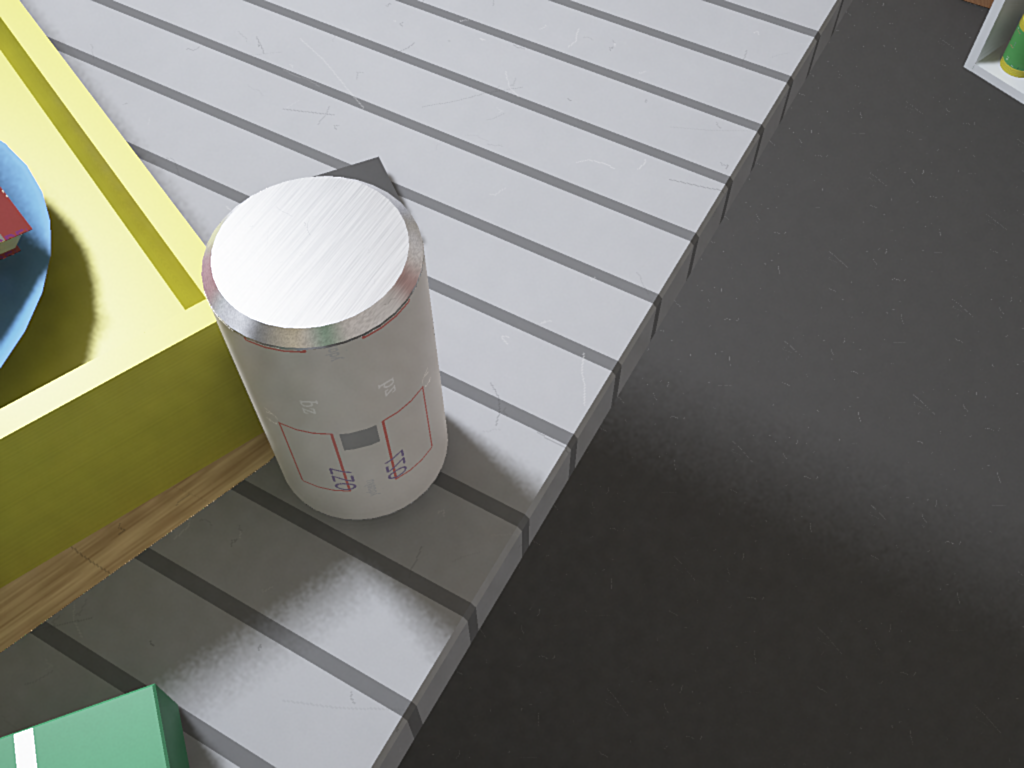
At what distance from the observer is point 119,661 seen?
0.35 meters

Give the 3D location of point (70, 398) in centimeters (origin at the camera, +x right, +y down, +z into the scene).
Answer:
(-14.2, 0.5, 32.2)

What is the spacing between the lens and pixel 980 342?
1486 millimetres

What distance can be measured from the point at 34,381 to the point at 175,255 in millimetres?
107

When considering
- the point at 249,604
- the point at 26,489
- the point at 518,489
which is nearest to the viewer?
the point at 26,489

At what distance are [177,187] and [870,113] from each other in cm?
154.9

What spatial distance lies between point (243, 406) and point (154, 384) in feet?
0.15

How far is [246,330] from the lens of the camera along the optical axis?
0.28 meters

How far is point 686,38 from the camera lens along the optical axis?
1.736ft

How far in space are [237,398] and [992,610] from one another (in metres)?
1.17

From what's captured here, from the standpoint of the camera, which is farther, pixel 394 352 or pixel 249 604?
pixel 249 604

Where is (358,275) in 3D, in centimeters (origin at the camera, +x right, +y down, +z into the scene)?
(-4.4, -3.1, 28.8)

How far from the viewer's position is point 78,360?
417mm

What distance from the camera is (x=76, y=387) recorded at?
12.76 inches

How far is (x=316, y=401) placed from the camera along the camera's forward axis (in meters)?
0.30

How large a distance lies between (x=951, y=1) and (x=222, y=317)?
6.585ft

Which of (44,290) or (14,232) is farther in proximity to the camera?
(44,290)

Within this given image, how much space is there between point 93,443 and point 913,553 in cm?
119.1

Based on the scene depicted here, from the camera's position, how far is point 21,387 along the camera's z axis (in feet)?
1.34

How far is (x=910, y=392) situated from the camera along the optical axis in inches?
56.69

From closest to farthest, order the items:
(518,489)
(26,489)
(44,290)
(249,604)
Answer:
(26,489), (249,604), (518,489), (44,290)

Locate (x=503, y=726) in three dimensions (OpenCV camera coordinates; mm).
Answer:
(-10, 409, 1192)
